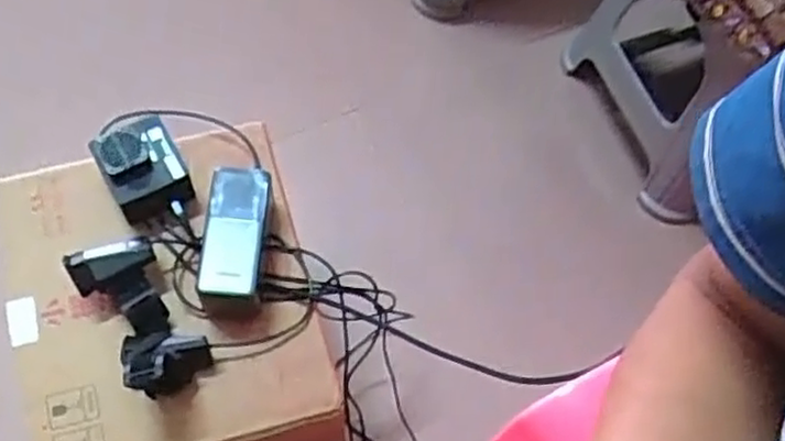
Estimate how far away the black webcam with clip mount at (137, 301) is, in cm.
69.2
